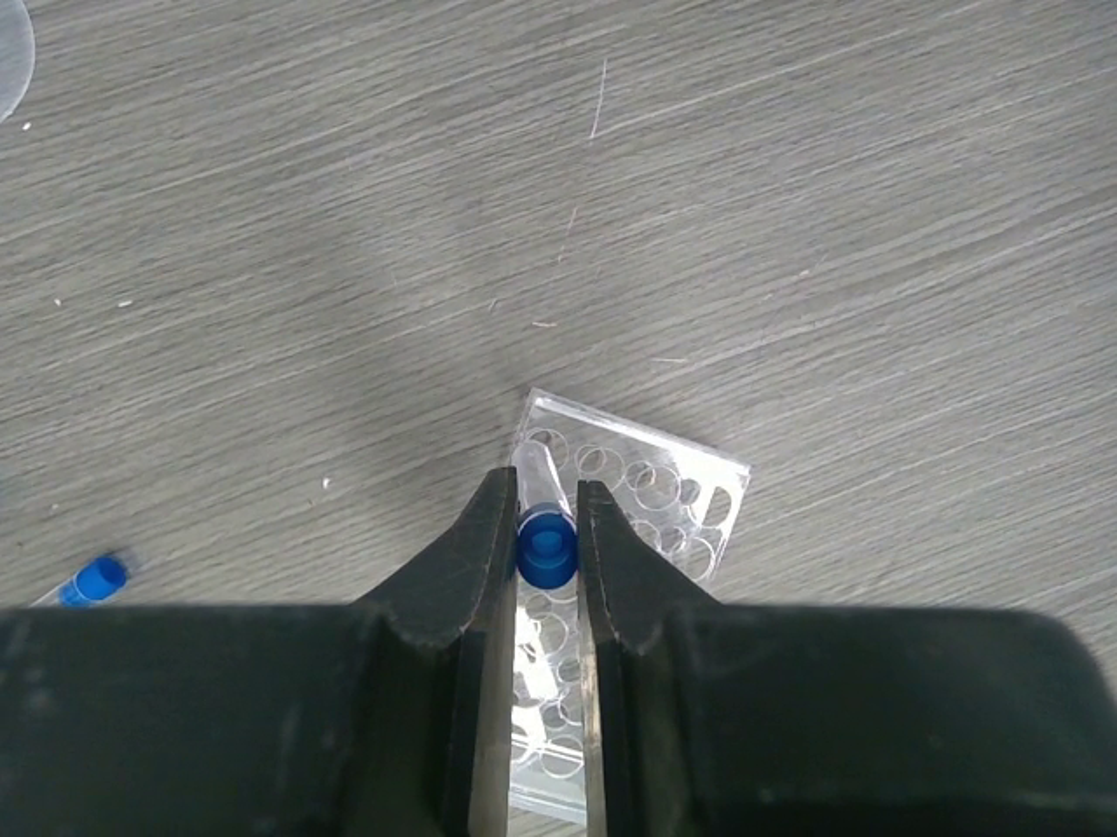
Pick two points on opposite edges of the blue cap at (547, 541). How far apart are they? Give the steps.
Actual size ≈ 1.4 cm
Opposite edges: (547, 511), (547, 588)
Size in the image = 588 - 511 = 77 px
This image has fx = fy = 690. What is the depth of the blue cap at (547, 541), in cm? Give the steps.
Depth = focal length × actual size / size in the image = 690 × 1.4 / 77 = 12.5 cm
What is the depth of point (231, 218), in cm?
23.2
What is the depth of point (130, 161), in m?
0.228
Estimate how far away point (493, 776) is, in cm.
8.7
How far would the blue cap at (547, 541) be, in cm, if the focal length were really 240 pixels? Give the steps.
Depth = focal length × actual size / size in the image = 240 × 1.4 / 77 = 4.4 cm
